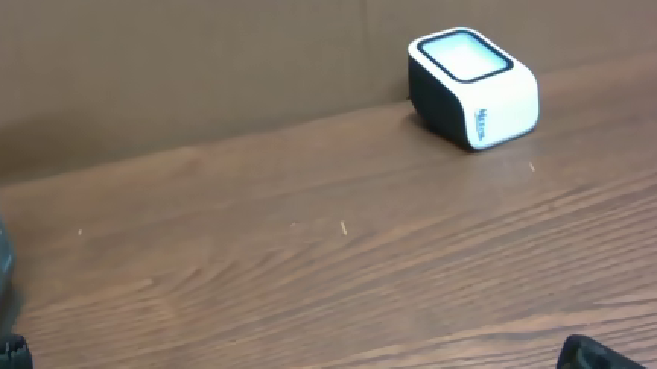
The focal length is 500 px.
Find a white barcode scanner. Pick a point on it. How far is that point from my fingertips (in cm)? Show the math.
Where the fingertips would meet: at (282, 362), depth ~ 9.5 cm
White barcode scanner: at (472, 85), depth ~ 47.0 cm
Ahead = object depth - fingertip depth = 47.0 - 9.5 = 37.5 cm
Right of the fingertips ~ 17.7 cm
Down from the fingertips ~ -13.2 cm
Distance = sqrt(ahead**2 + right**2 + down**2) = sqrt(37.5**2 + 17.7**2 + (-13.2)**2) = 43.5 cm
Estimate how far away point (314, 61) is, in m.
0.60
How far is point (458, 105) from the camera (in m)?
0.47
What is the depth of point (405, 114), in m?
0.59
